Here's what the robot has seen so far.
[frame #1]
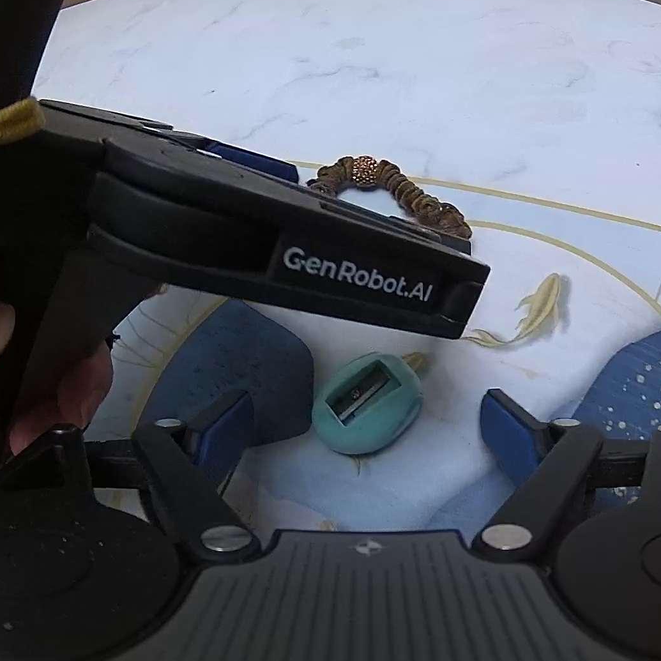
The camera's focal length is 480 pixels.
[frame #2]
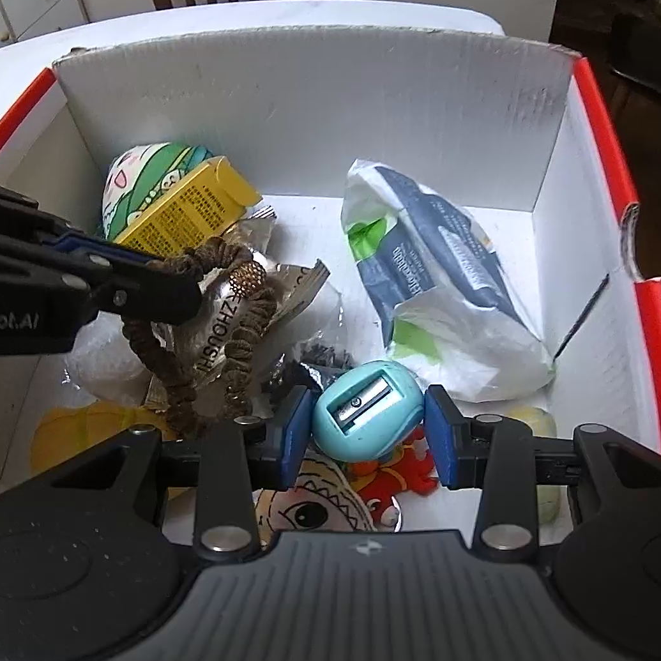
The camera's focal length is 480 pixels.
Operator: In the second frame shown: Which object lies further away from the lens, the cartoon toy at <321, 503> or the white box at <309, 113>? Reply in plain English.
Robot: That's the white box.
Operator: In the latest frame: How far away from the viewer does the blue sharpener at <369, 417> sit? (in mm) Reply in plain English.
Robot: Approximately 133 millimeters.
